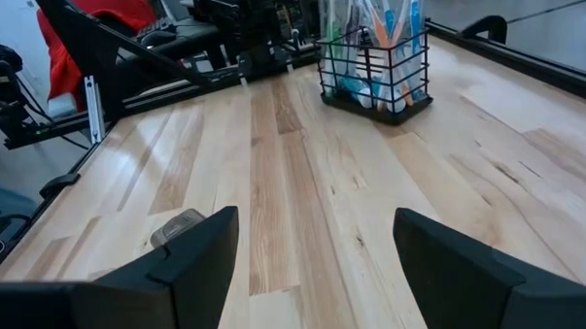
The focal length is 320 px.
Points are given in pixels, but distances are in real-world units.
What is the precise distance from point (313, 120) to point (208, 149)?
17.0 centimetres

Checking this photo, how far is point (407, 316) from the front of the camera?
8.73 inches

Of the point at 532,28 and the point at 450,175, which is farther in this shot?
the point at 532,28

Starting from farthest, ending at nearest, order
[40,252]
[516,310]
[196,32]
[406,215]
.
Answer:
[196,32]
[40,252]
[406,215]
[516,310]

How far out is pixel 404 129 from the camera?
41.1cm

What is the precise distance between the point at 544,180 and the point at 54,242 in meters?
0.547

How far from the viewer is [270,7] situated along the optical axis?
25.48 inches

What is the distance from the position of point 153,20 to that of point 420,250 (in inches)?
71.75

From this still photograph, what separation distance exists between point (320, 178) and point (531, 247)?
0.204 m

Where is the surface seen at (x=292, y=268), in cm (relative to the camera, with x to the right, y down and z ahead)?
(-0.1, 9.1, 27.7)

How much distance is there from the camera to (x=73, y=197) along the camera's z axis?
1.544 feet

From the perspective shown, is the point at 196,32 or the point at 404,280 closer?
the point at 404,280

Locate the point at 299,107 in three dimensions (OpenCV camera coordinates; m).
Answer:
(0.011, -0.098, 0.542)

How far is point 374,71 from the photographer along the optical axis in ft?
1.381

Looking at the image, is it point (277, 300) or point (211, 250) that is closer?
point (211, 250)

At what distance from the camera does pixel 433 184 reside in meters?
0.320

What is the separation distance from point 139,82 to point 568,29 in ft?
10.290

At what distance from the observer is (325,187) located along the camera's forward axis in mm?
354

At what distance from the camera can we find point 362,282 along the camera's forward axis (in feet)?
0.822

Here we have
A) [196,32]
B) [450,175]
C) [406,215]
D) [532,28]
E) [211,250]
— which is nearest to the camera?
[211,250]

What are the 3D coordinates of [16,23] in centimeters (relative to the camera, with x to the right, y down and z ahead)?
(-301.2, -153.2, 334.8)

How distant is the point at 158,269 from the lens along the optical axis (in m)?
0.063

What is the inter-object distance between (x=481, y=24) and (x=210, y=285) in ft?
2.173
